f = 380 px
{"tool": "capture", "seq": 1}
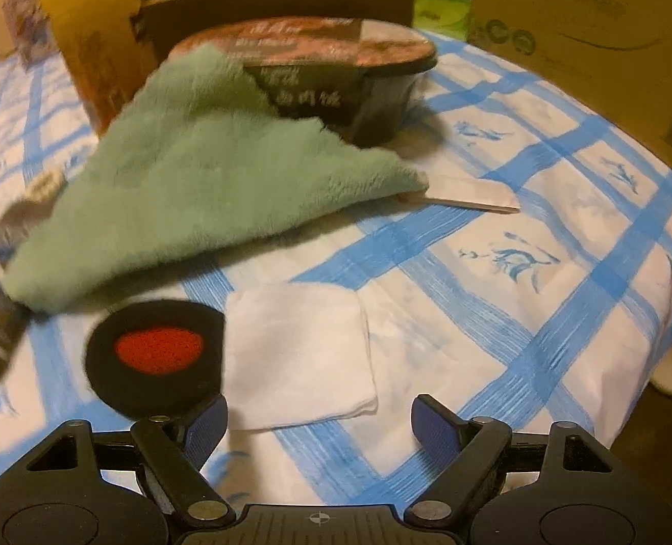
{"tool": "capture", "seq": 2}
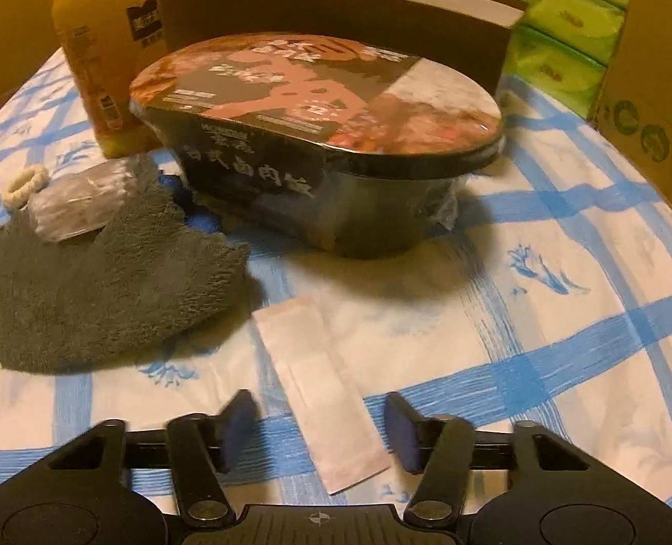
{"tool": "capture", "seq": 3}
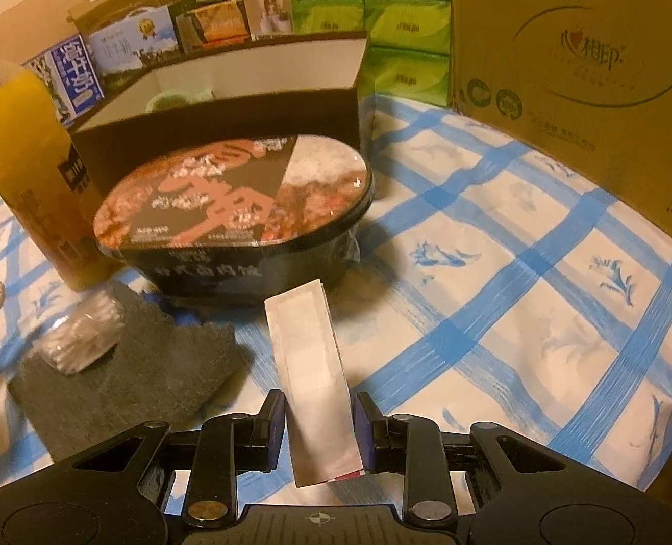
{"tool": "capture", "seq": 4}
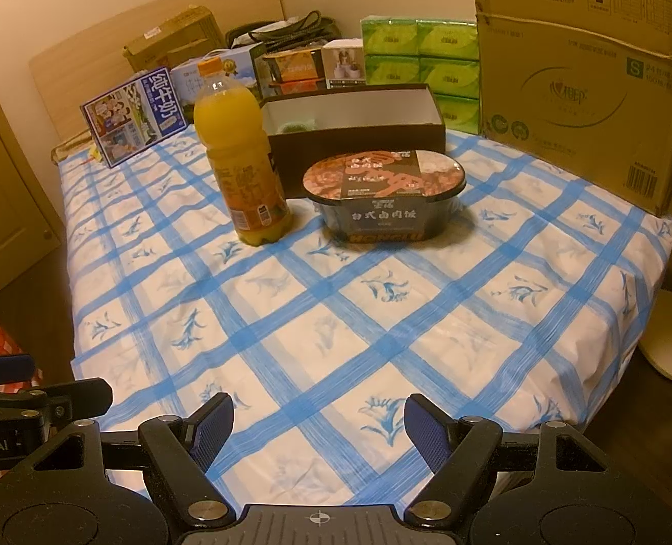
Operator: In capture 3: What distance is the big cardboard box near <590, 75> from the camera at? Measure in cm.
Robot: Roughly 28.8 cm
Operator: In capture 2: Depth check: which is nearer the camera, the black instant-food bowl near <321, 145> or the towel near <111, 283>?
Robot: The black instant-food bowl
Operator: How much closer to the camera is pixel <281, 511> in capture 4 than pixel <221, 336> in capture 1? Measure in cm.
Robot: 12.7 cm
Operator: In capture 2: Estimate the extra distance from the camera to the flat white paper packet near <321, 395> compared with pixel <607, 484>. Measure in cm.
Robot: Roughly 10.3 cm
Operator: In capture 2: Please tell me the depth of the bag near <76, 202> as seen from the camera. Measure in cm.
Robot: Roughly 19.0 cm
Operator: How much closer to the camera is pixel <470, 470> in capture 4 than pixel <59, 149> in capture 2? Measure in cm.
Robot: 22.2 cm
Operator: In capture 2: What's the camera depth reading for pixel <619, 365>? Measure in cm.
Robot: Roughly 16.9 cm
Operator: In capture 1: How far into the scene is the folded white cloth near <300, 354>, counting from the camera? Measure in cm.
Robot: Roughly 18.7 cm
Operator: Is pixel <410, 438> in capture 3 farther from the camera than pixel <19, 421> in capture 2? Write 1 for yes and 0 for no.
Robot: 0
